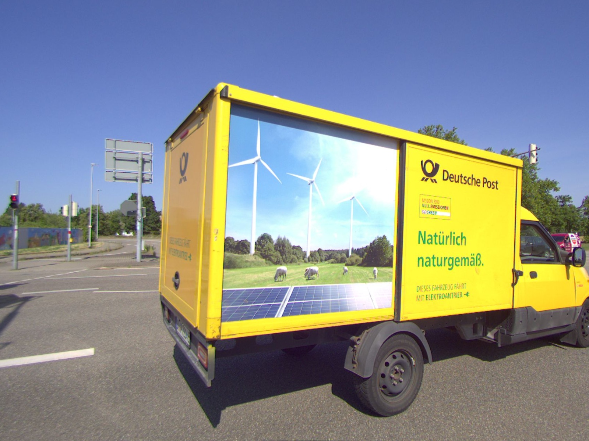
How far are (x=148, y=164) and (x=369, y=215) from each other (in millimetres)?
1544

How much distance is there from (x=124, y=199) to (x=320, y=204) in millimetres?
1234

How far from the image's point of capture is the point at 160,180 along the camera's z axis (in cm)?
206

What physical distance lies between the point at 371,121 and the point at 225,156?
113 centimetres

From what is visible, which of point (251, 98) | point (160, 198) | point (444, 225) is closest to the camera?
point (160, 198)

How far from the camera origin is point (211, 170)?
2195 mm

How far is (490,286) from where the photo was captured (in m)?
3.58

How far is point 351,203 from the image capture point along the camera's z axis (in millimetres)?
2643

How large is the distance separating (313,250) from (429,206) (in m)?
1.20

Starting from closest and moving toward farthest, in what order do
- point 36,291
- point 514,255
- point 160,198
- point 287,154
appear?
point 160,198 < point 287,154 < point 514,255 < point 36,291

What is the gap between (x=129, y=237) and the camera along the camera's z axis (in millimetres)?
1973

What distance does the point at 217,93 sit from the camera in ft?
6.98

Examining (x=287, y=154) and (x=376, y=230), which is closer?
(x=287, y=154)

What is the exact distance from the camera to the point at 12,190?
1551 centimetres

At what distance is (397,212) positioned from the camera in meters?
2.86

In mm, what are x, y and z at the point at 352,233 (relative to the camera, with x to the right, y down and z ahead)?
(431, 95, 2647)

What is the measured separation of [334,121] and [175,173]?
113cm

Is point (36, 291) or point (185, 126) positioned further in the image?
point (36, 291)

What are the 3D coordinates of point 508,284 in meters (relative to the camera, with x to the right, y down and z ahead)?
(2.26, 0.65, 3.73)

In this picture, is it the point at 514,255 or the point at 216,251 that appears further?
the point at 514,255

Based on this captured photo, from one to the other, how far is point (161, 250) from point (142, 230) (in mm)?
145

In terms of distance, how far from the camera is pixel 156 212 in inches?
81.0

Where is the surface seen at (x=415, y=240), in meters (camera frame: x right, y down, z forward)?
(1.00, 0.16, 2.95)
